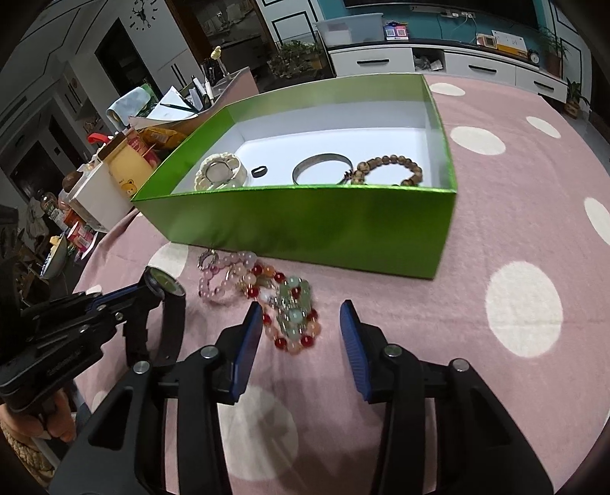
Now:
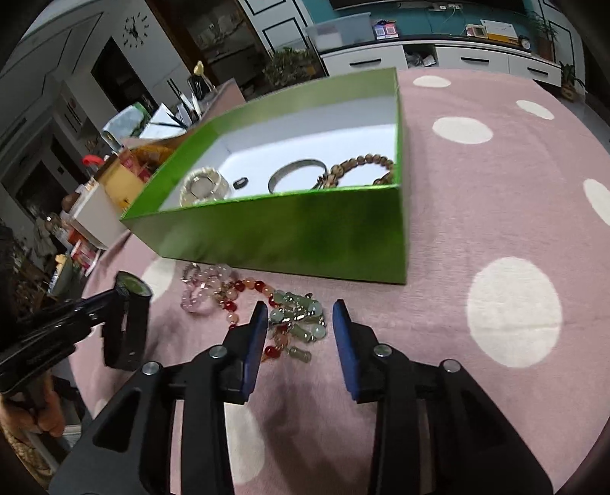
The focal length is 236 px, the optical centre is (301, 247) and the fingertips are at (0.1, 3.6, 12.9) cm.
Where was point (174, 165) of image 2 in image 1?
[188, 148]
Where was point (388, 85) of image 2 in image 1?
[415, 91]
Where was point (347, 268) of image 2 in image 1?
[378, 262]
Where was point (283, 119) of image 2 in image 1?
[301, 112]
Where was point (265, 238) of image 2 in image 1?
[293, 229]
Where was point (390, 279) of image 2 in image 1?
[419, 274]
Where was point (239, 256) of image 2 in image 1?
[263, 244]
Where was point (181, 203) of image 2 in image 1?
[195, 188]
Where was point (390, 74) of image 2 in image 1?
[419, 80]
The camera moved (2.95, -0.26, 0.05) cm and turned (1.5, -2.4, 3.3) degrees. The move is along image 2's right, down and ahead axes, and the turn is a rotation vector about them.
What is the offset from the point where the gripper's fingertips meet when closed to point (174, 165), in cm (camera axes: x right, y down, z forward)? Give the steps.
Match in image 1: (188, 148)
Lens distortion: too large to triangulate
Depth ≈ 26.4 cm
Right of the camera ≈ -16.7 cm
Down from the camera ≈ -10.8 cm
Offset = (right, down, depth) - fingertips = (-16.7, -10.8, 26.4) - (0.1, 3.6, 12.9) = (-16.8, -14.4, 13.5) cm
Would closing now pinch that exact spot? no
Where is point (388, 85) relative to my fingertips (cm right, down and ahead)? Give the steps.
Match in image 1: (415, 91)
Lens distortion: too large to triangulate
Depth ≈ 19.2 cm
Right of the camera ≈ 9.2 cm
Down from the camera ≈ -17.1 cm
Offset = (right, down, depth) - fingertips = (9.2, -17.1, 19.2) - (0.1, 3.6, 12.9) = (9.1, -20.7, 6.3) cm
Would closing now pinch that exact spot? no
